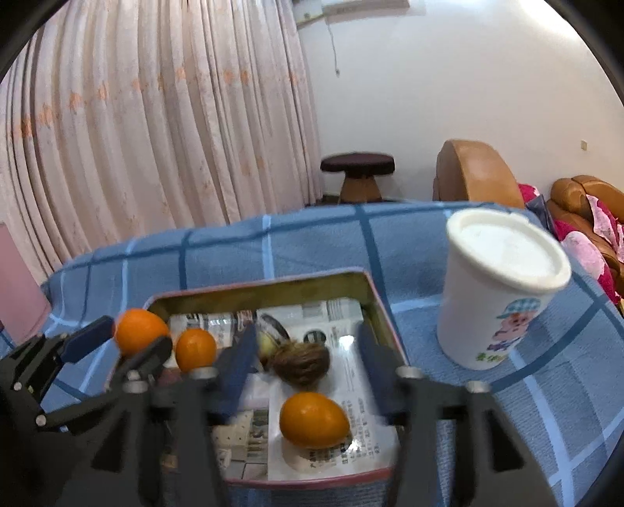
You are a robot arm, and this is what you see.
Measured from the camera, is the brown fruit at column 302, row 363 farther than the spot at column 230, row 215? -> No
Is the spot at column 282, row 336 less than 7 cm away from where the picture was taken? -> No
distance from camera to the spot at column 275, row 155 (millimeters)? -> Roughly 1784 mm.
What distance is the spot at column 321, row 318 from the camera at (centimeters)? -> 20.5 cm, roughly.
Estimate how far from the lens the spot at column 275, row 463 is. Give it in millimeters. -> It's roughly 108 mm from the lens.
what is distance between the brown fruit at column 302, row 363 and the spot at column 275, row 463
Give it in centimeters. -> About 7.0 cm apart.
